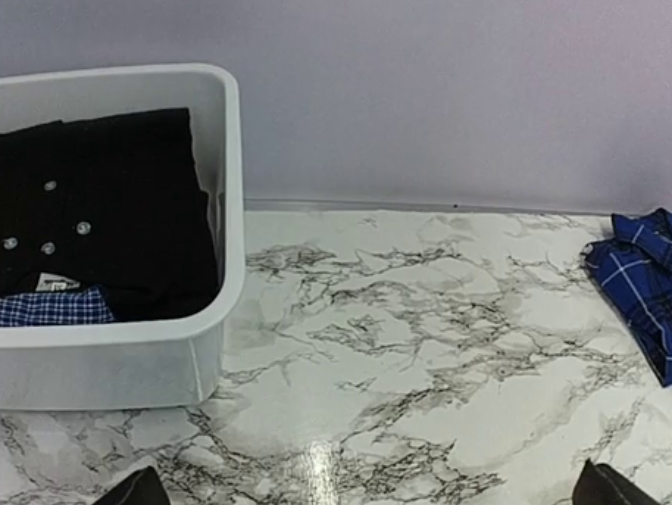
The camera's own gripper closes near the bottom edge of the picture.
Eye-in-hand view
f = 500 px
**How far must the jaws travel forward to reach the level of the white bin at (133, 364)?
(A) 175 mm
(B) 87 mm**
A

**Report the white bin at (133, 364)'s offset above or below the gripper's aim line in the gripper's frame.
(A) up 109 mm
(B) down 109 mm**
B

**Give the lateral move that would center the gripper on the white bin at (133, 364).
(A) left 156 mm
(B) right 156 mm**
A

